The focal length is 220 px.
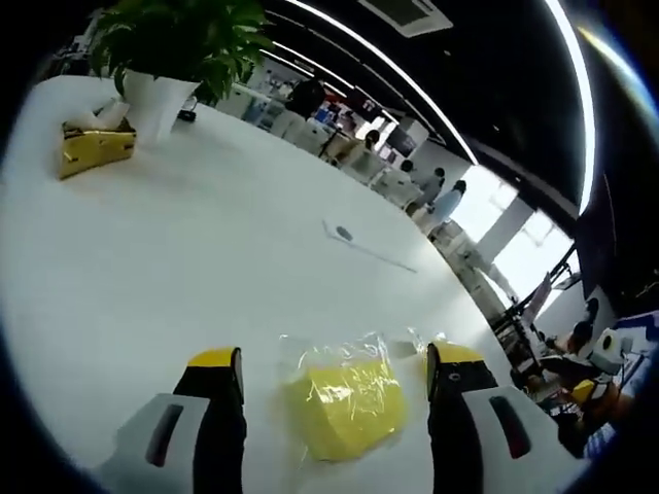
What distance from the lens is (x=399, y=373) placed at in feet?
0.767

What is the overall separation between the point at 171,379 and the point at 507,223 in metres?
5.724

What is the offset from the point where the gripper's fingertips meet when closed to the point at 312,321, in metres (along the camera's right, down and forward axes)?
(-0.020, 0.030, 0.101)

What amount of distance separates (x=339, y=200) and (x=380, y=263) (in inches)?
9.74

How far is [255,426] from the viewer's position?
0.109m

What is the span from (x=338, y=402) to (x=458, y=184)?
401.5cm

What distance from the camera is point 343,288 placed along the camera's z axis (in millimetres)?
304

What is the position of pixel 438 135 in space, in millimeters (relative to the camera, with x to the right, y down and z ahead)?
(3186, -3415, 5479)

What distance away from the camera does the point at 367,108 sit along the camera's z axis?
2844mm

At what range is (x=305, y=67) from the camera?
4.493 m

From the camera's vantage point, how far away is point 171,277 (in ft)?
0.508

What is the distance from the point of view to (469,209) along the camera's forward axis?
4827 mm

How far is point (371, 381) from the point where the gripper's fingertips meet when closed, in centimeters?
7.6

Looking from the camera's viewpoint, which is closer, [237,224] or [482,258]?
[237,224]

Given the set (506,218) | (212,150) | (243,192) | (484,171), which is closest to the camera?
(243,192)

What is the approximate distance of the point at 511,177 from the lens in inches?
152.24

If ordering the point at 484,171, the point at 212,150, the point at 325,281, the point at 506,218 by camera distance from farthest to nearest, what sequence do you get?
the point at 484,171
the point at 506,218
the point at 212,150
the point at 325,281

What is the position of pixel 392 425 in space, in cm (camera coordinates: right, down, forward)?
(4.7, 14.1, 12.5)

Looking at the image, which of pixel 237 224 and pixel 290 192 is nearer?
pixel 237 224

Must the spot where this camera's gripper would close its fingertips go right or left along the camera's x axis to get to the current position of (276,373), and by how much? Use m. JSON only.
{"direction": "left", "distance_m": 0.045}

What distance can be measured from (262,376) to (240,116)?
2.973m

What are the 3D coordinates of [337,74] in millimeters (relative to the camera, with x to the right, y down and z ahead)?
(102, -4949, 4819)

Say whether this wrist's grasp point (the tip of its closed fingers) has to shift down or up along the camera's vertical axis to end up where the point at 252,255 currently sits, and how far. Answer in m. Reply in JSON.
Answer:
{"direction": "up", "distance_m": 0.040}

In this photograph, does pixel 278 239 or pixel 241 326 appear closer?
pixel 241 326

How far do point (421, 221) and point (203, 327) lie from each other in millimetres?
3779

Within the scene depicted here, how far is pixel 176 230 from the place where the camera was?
0.193 meters

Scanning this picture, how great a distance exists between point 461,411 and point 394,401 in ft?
0.438
